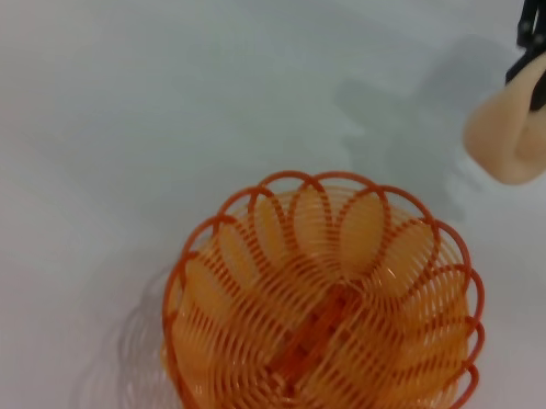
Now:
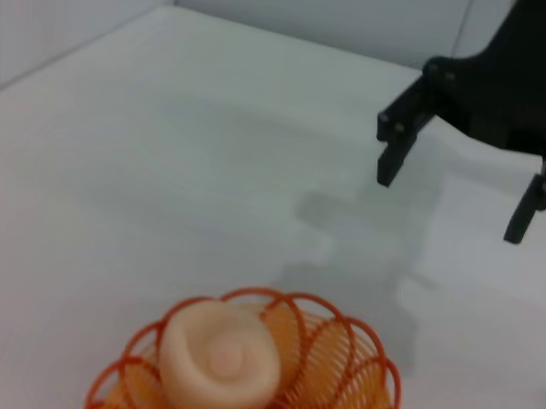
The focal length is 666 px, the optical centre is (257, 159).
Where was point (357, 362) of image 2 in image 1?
[438, 265]
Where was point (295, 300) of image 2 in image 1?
[386, 193]
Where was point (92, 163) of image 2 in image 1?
[188, 22]
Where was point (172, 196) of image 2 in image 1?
[264, 70]
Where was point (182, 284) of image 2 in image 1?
[266, 158]
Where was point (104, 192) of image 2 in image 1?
[198, 53]
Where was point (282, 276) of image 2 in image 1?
[363, 170]
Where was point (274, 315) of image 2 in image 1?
[362, 203]
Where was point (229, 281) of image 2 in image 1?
[312, 164]
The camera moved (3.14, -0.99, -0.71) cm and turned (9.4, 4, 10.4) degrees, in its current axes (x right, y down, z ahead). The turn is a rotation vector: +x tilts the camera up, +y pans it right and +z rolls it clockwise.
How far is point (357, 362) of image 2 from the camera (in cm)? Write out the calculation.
In image 1: (438, 265)
Lens distortion: small
Corrected for the turn = (438, 265) rotated by (-9.4, -4, -10.4) degrees = (421, 346)
Parallax in x = 421 − 357 = 64 px
Pixels from centre = 421 − 257 = 164 px
Depth = (focal length × move right − pixels from centre × move ahead) ÷ parallax = (666 × 3.14 − 164 × (-0.71)) ÷ 64 = (2091.24 − (-116.44)) ÷ 64 = 2207.68 ÷ 64 = 34.5 cm
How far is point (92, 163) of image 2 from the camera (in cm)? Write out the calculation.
In image 1: (188, 22)
Lens distortion: small
Corrected for the turn = (188, 22) rotated by (-9.4, -4, -10.4) degrees = (129, 150)
Parallax in x = 129 − 92 = 37 px
Pixels from centre = 129 − 257 = -128 px
Depth = (focal length × move right − pixels from centre × move ahead) ÷ parallax = (666 × 3.14 − (-128) × (-0.71)) ÷ 37 = (2091.24 − 90.88) ÷ 37 = 2000.36 ÷ 37 = 54.1 cm
